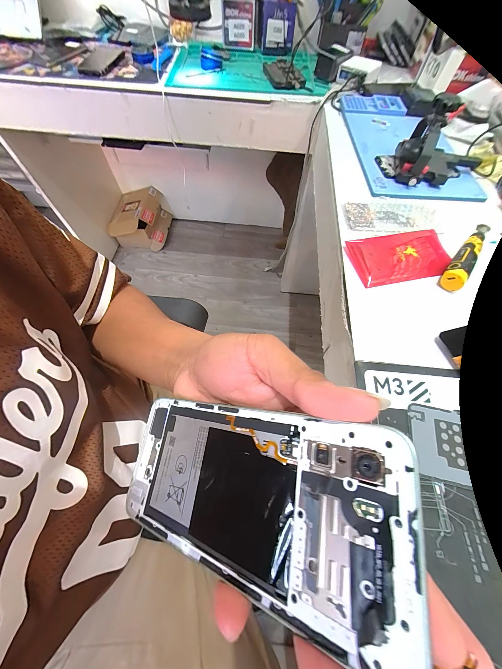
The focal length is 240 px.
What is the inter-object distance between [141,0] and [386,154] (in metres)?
0.78

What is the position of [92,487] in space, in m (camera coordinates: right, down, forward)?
(-0.135, 0.131, 0.205)

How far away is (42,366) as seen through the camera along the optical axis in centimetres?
17.1

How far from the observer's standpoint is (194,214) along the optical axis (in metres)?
1.47

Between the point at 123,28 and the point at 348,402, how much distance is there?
120.1 cm

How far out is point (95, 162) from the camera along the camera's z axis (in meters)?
1.10

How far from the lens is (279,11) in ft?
2.09

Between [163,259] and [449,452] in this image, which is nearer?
[449,452]

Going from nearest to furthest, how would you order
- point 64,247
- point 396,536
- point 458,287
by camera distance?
point 396,536
point 64,247
point 458,287

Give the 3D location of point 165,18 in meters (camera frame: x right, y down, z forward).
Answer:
(-0.240, -0.893, 0.678)

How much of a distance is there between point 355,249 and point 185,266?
1.16 meters

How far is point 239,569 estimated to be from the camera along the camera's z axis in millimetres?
108

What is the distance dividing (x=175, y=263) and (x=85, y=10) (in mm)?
864

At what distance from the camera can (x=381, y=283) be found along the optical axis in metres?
0.35

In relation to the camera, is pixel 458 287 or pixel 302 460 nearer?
pixel 302 460

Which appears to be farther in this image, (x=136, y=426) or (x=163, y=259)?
(x=163, y=259)

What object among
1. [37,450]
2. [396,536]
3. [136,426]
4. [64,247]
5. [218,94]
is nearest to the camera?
[396,536]

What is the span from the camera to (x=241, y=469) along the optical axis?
0.12 meters

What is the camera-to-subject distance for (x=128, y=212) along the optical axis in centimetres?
124.8

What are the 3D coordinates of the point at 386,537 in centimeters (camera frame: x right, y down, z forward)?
(4.7, 7.1, 8.4)

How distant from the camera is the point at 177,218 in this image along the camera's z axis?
149.0cm

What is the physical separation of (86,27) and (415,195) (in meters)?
1.02

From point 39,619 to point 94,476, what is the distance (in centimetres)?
8.8
